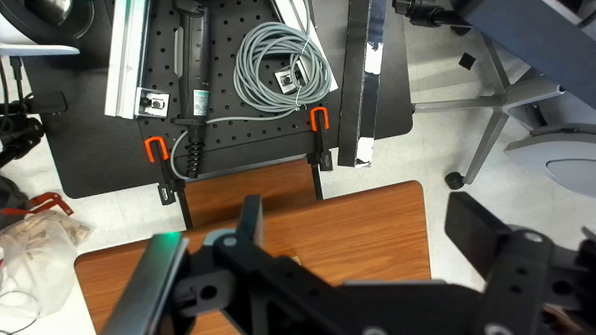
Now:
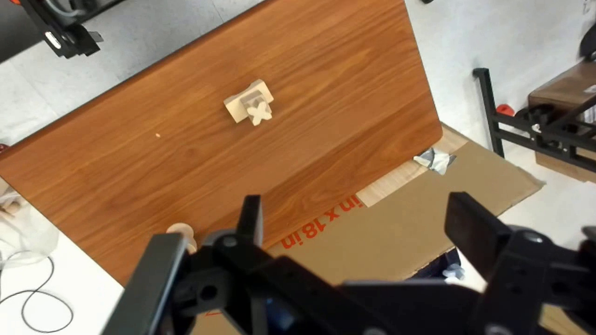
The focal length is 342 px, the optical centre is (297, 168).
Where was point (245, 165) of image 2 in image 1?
hidden
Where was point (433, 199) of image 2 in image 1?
out of view
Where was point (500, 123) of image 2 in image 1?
hidden
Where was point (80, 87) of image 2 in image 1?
hidden
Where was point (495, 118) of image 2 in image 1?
hidden
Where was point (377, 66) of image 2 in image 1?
[393, 271]
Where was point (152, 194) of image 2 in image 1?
hidden
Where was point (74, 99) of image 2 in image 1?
hidden
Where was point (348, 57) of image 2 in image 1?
[371, 258]
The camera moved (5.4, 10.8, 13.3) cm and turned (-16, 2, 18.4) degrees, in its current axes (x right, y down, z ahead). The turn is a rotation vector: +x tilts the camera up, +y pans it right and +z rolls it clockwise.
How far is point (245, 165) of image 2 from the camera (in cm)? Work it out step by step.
In image 1: hidden, so can't triangulate
Depth ~ 52.1 cm
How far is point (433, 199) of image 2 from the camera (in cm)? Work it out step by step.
In image 1: out of view, so can't triangulate
Depth ~ 55.5 cm
